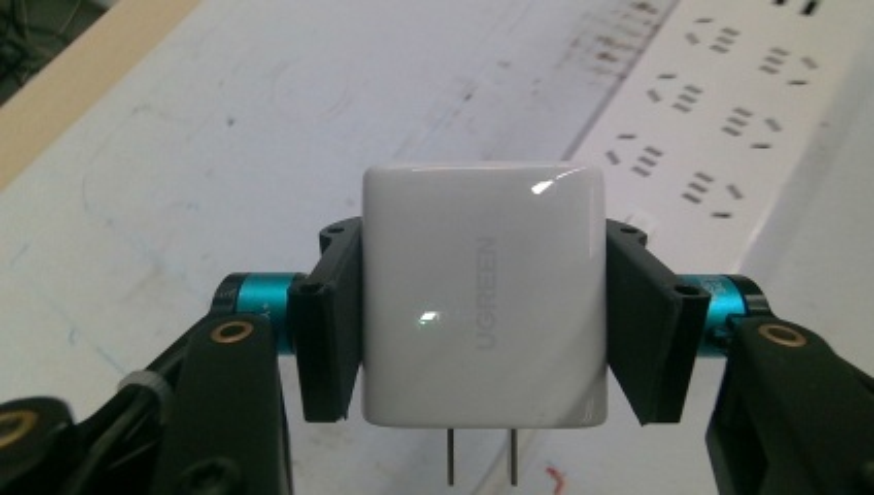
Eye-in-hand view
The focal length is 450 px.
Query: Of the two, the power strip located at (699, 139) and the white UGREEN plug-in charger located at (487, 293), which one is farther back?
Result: The power strip.
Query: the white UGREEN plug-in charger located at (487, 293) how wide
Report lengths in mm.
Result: Approx. 48 mm.
